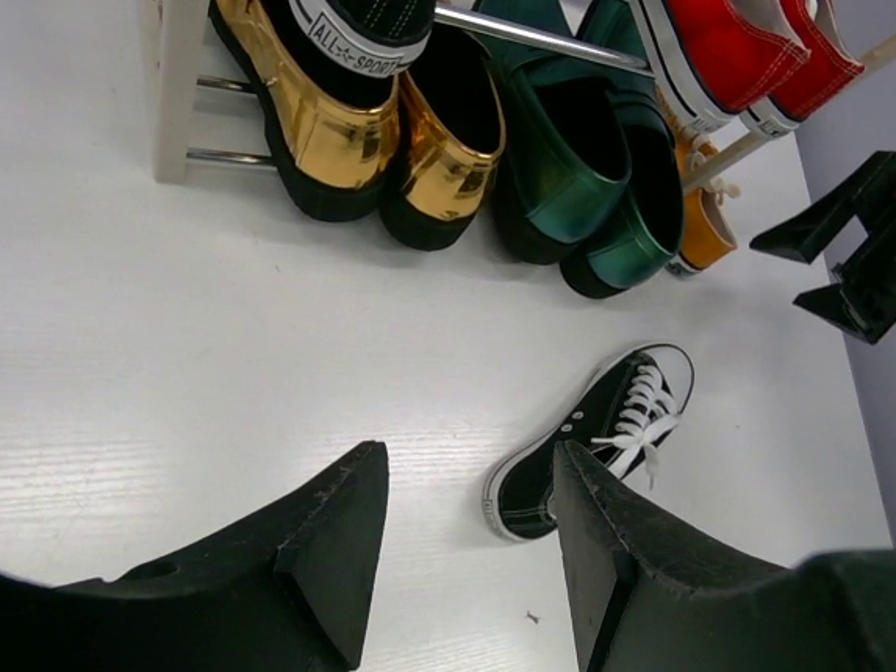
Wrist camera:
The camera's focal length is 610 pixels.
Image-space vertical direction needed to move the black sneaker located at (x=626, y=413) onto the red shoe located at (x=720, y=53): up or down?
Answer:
up
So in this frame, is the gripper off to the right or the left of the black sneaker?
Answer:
left
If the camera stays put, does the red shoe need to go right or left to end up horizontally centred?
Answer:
left
